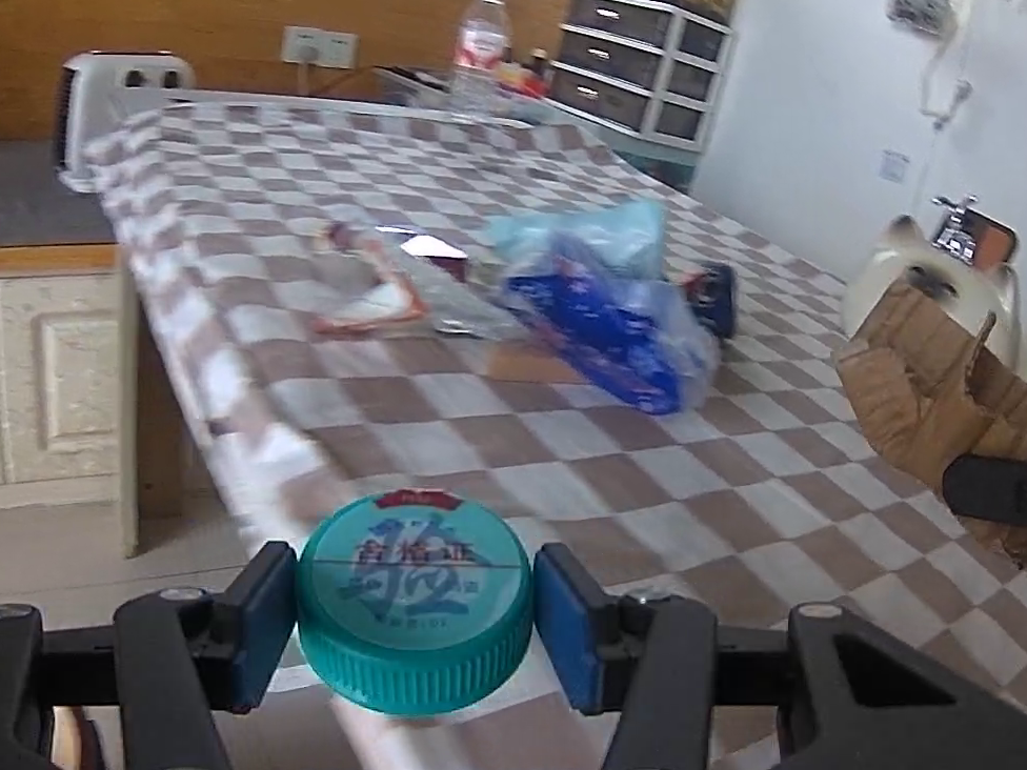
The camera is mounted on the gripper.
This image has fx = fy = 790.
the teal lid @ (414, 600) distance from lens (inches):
5
